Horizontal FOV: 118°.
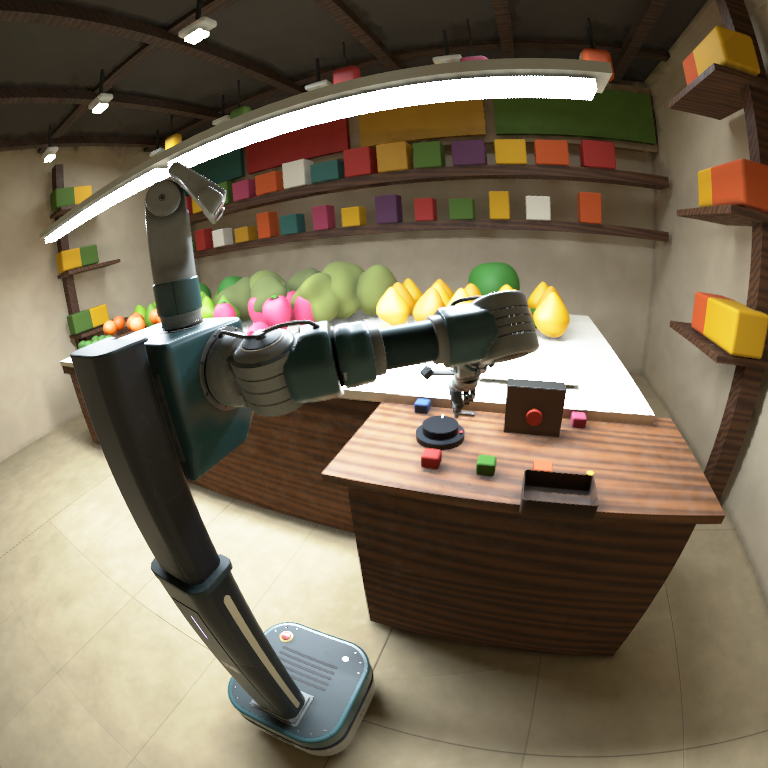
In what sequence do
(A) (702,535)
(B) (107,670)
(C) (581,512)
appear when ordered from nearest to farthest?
(C) (581,512) < (B) (107,670) < (A) (702,535)

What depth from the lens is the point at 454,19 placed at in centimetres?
182.6

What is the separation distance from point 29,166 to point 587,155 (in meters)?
5.601

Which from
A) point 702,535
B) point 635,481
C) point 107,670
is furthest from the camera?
point 702,535

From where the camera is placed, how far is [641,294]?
3.185 m

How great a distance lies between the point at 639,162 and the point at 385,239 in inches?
115.05

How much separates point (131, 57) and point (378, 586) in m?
3.619

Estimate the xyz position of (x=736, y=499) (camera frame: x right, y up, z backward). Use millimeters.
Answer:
(2028, -665, -1397)

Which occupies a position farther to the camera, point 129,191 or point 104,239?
point 104,239

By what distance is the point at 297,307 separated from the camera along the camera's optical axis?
2359mm

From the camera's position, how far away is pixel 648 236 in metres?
2.555

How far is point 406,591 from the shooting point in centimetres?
115.5

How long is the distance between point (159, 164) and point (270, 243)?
2666 mm

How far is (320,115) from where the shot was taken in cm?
103.5

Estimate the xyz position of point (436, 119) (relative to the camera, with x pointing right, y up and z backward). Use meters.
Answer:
(0.516, 2.602, -3.021)

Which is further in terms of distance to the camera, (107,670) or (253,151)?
(253,151)

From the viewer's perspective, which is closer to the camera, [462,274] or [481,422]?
[481,422]

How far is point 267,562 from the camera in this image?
64.50 inches

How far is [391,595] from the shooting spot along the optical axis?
3.916 feet

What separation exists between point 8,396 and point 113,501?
7.308 feet

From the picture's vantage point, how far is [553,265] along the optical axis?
3445mm

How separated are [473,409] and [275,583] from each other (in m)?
1.191

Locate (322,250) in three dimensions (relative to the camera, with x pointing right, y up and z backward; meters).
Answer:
(-0.743, 1.612, -4.284)
